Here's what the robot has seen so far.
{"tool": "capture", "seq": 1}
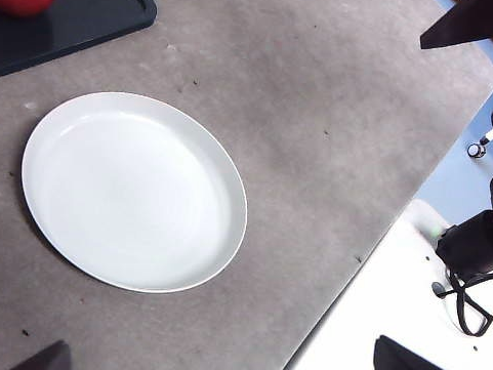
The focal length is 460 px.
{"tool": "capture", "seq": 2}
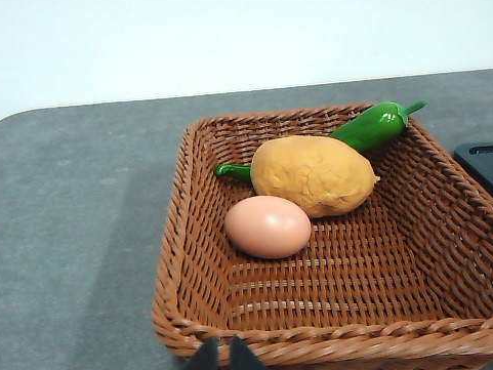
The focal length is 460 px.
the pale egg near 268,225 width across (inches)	2.3
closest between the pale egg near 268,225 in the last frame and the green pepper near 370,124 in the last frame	pale egg
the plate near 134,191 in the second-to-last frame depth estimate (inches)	15.5
